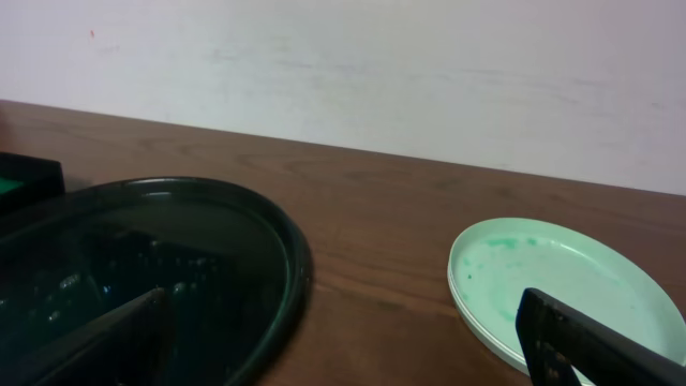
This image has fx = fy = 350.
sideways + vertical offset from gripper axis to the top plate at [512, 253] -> 18.0 cm to the right; 13.9 cm down
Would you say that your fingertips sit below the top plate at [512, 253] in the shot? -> yes
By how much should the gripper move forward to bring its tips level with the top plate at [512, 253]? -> 23.3 cm
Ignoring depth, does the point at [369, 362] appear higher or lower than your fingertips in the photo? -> lower
